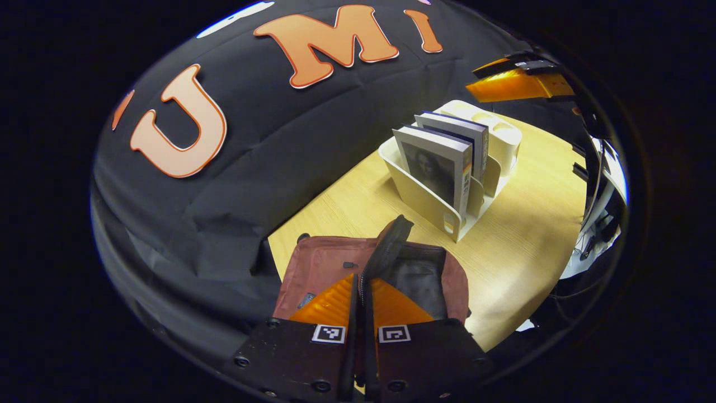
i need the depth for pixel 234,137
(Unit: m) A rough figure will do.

0.34 meters

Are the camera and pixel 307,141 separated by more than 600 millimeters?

No

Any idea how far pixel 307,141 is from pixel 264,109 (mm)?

169 millimeters

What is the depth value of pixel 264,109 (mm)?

329 millimeters

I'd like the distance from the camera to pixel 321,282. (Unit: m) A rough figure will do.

0.37 meters

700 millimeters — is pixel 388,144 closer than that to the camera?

Yes

